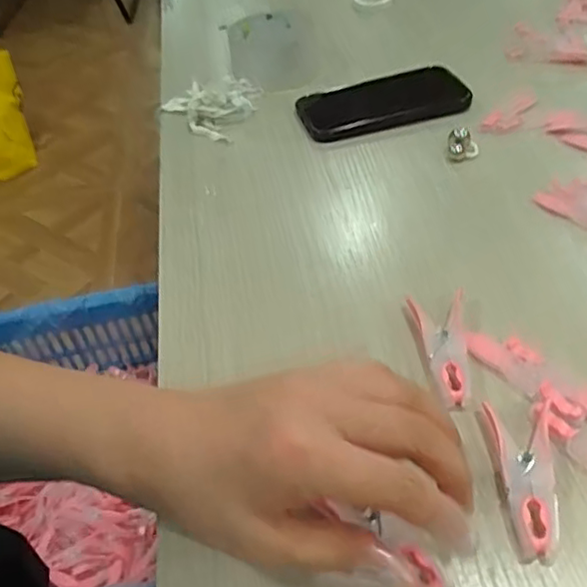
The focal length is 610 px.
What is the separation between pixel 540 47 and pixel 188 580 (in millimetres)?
581

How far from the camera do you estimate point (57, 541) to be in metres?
0.775

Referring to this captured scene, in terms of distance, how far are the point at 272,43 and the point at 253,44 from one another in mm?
20

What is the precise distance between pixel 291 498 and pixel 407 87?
43.5 cm

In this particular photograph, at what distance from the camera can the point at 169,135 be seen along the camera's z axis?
0.536 meters

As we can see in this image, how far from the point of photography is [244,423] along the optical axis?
0.239 meters

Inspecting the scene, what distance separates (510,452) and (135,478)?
0.180m

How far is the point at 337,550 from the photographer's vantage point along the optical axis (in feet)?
0.759

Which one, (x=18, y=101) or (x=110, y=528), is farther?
(x=18, y=101)

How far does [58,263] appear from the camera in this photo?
1.433m

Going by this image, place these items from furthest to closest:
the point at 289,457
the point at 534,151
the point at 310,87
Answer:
the point at 310,87
the point at 534,151
the point at 289,457

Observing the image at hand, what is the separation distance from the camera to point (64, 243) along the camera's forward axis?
142.4cm

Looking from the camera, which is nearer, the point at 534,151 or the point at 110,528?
the point at 534,151

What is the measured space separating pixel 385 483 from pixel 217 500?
2.57 inches

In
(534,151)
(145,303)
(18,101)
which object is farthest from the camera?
(18,101)

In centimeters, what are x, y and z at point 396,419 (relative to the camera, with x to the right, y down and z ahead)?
(4.0, 4.8, 23.5)

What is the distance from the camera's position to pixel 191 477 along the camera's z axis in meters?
0.241

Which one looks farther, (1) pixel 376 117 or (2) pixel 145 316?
(2) pixel 145 316

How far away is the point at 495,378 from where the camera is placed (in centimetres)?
34.4

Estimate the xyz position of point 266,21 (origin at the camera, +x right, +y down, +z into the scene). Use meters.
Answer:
(-0.027, -0.265, 0.598)

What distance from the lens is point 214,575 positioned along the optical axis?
0.273 metres

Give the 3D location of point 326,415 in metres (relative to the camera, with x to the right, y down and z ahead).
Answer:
(0.013, 0.046, 0.231)

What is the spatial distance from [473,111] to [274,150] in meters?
0.180
